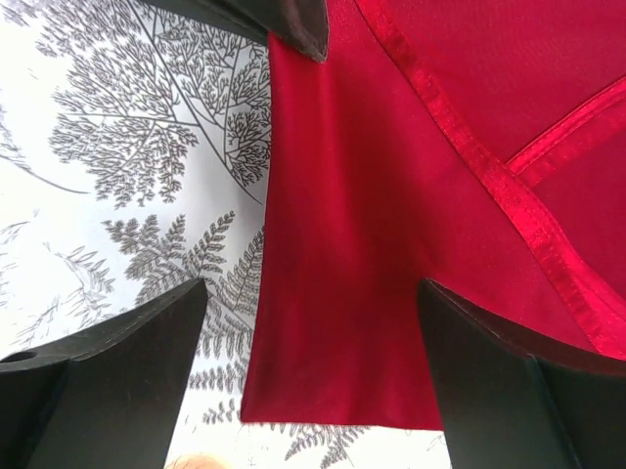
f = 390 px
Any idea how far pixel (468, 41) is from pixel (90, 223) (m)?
0.169 m
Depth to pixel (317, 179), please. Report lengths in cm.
15.5 cm
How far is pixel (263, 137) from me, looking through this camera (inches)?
6.1 in
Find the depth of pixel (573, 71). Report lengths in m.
0.151 m
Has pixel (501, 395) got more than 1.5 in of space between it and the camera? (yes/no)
yes
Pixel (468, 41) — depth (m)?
0.147 m
